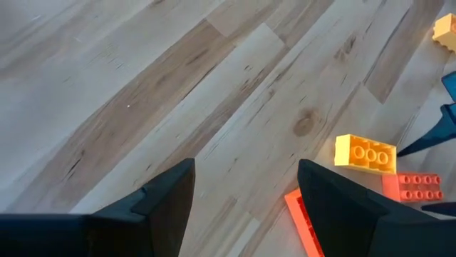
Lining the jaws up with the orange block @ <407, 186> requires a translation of 18.4 centimetres to the right and 8.7 centimetres down.
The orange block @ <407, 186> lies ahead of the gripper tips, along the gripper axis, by 11.7 centimetres.
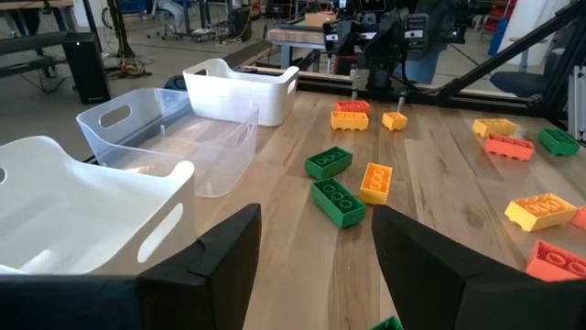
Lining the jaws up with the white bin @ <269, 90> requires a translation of 5.5 centimetres to the left and 0.7 centimetres up.
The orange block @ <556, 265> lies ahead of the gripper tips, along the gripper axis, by 12.2 centimetres.
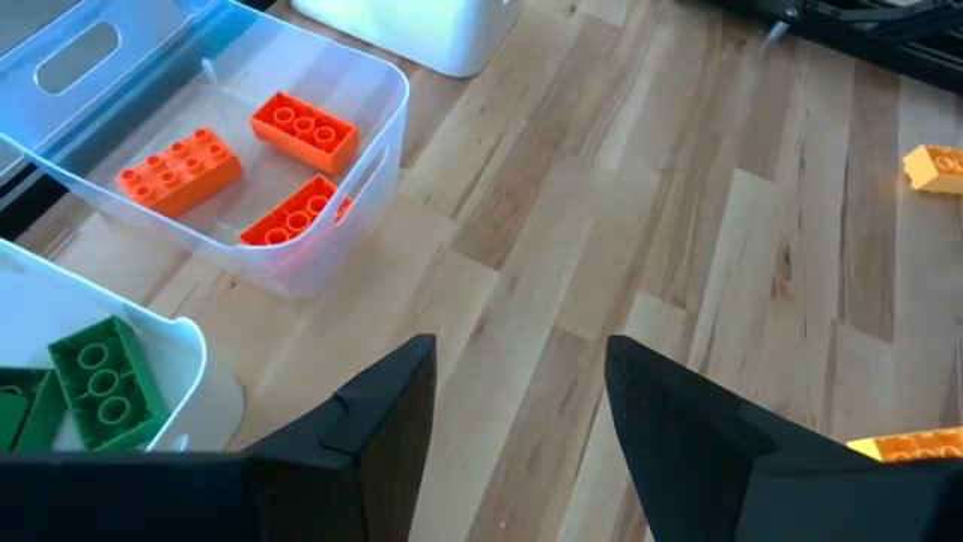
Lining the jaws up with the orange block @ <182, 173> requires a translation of 19.9 centimetres to the left and 1.2 centimetres up.
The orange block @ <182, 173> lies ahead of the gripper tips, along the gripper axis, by 20.8 centimetres.
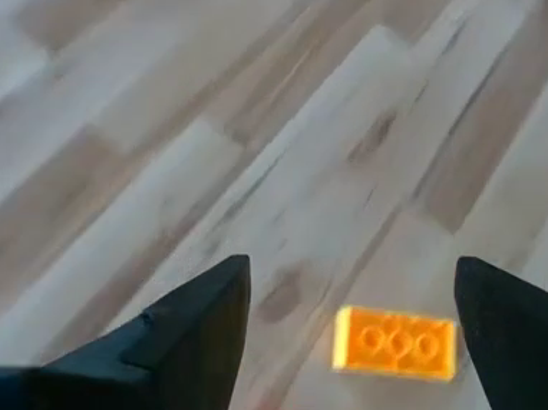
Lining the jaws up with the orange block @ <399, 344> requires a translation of 3.4 centimetres to the right and 10.7 centimetres down.
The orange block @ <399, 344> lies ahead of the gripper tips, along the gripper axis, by 11.6 centimetres.
